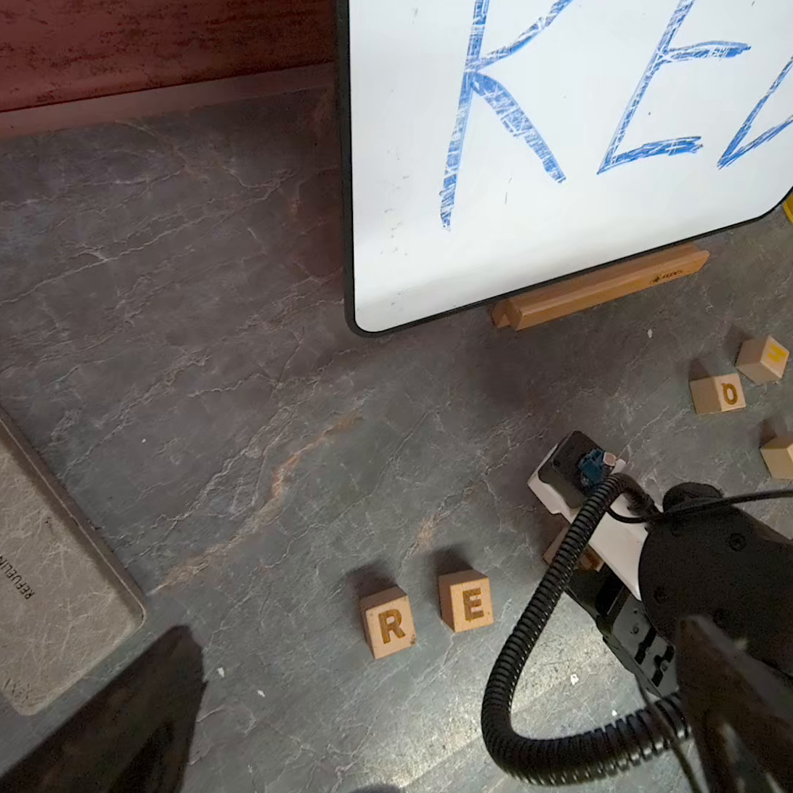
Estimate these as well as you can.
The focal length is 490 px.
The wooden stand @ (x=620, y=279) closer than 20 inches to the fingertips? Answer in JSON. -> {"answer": true}
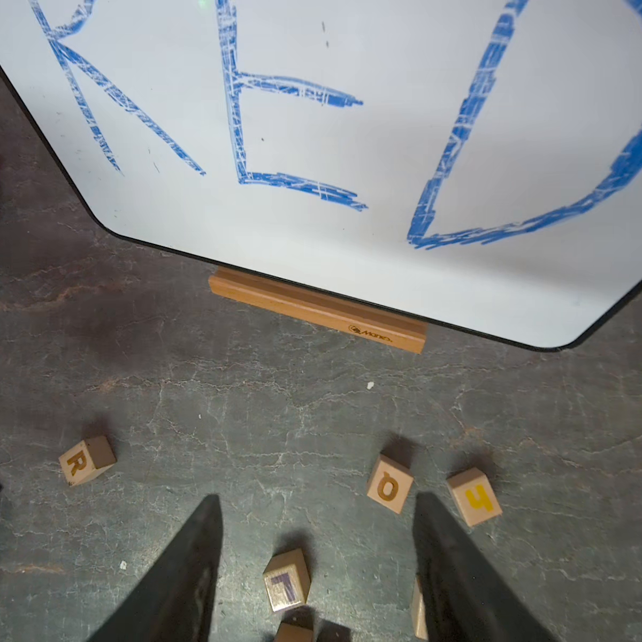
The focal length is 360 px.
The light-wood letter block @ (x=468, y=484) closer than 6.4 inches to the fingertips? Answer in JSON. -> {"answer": false}
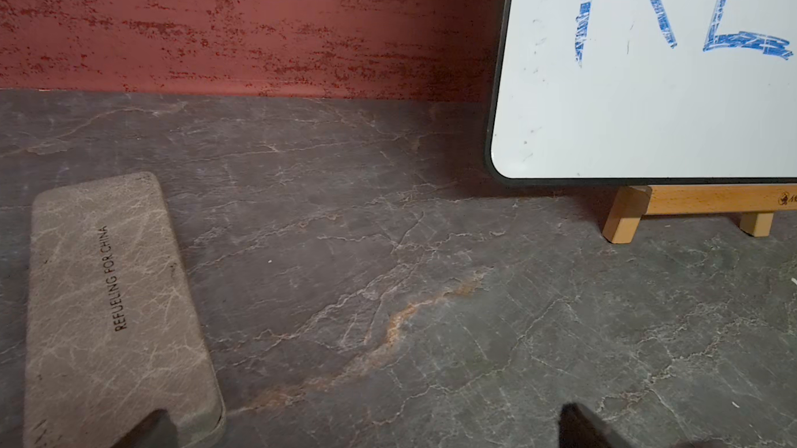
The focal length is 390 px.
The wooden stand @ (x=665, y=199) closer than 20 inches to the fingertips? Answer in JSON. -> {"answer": true}
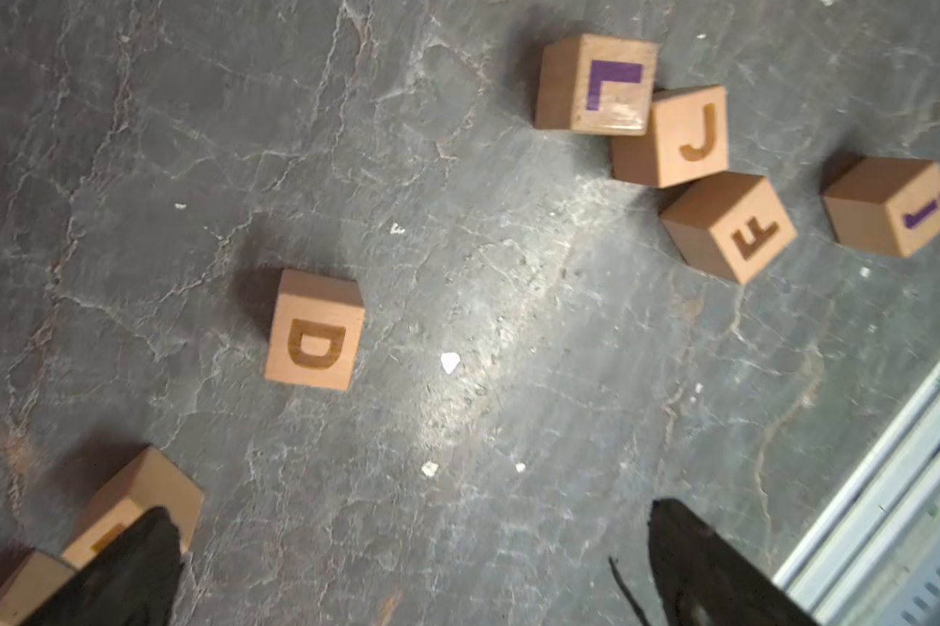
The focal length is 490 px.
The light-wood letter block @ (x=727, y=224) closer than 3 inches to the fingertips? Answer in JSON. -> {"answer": false}
